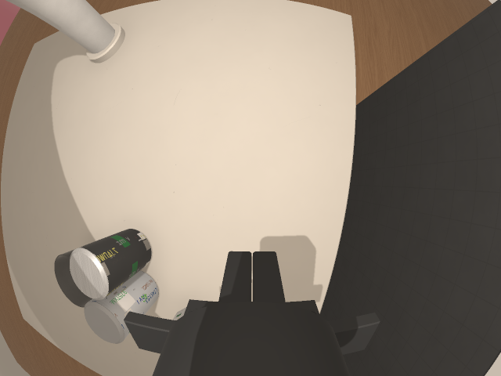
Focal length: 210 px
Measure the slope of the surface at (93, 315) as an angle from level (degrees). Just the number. 0
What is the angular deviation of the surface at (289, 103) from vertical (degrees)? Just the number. 90
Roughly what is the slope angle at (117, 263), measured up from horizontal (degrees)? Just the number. 90
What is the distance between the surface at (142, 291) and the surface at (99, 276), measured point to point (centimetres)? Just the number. 9.7
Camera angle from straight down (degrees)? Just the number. 2
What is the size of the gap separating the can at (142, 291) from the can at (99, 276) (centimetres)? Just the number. 0.4
